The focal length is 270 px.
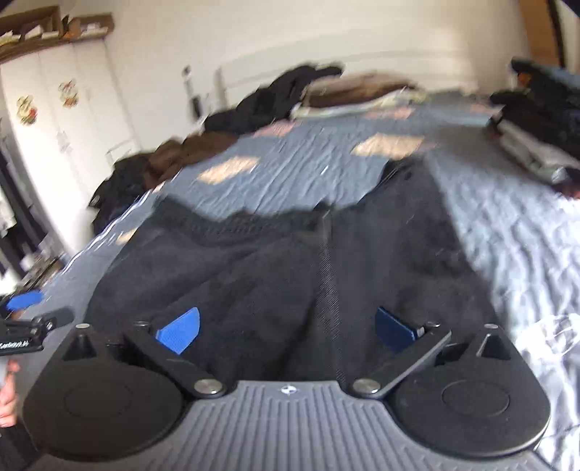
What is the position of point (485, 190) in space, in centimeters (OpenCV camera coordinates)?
(36.9, -9.8, 39.6)

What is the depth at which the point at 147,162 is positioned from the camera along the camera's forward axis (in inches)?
46.07

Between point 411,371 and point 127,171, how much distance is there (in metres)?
1.454

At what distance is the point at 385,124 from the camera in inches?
35.92

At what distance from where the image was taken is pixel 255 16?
1336 mm

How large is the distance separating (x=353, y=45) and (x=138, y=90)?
5.943 feet

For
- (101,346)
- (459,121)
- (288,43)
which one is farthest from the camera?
(288,43)

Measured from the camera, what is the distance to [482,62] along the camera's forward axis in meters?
1.061

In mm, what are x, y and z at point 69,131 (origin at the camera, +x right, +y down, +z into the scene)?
(-1677, -860, 1432)

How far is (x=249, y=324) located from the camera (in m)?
0.236

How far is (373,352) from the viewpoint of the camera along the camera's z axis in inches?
7.54

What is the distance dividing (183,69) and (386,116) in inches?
63.86

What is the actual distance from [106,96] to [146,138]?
599 millimetres

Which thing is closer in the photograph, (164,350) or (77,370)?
(77,370)

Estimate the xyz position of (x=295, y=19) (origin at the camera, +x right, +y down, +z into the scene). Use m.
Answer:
(0.057, -1.450, 1.298)

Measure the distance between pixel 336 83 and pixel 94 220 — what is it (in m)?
1.385

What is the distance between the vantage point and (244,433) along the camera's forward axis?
43 mm

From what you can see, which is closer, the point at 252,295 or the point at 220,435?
the point at 220,435

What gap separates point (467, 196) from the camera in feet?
1.307

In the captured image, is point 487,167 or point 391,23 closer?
point 487,167

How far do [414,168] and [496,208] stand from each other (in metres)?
0.211

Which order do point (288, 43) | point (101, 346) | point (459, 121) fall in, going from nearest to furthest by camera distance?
point (101, 346), point (459, 121), point (288, 43)

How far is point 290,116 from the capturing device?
4.132 feet
